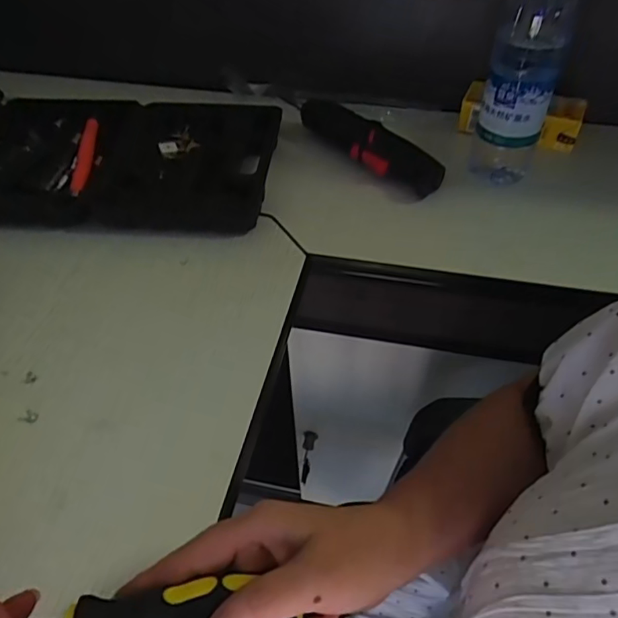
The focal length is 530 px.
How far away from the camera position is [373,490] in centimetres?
89.0

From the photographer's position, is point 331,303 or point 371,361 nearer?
point 331,303

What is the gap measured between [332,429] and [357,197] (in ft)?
1.235

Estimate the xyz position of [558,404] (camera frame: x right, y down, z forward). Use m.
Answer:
(0.150, 0.058, 0.319)

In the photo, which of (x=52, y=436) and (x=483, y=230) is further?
(x=483, y=230)

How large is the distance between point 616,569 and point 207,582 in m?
0.178

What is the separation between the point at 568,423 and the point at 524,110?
0.307 m

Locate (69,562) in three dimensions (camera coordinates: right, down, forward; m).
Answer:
(-0.143, 0.152, 0.317)

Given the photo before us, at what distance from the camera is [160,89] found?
0.715 m

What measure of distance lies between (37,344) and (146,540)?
192mm

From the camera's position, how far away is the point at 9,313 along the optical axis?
447 mm

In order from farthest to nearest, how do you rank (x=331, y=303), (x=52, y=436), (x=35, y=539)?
1. (x=331, y=303)
2. (x=52, y=436)
3. (x=35, y=539)

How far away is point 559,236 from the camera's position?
21.11 inches

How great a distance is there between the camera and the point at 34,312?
0.449 metres

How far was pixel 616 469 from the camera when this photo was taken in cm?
24.6

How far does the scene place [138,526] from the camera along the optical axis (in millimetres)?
338

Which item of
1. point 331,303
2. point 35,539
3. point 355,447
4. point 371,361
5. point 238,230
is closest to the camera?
point 35,539

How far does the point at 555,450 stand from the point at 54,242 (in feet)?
1.482

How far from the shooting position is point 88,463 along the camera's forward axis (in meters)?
0.358

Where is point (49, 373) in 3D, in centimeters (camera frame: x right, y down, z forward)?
(-20.0, 5.0, 40.7)

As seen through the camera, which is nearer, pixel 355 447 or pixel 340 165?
pixel 340 165

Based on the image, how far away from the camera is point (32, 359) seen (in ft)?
1.374

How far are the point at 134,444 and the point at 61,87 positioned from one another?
597mm
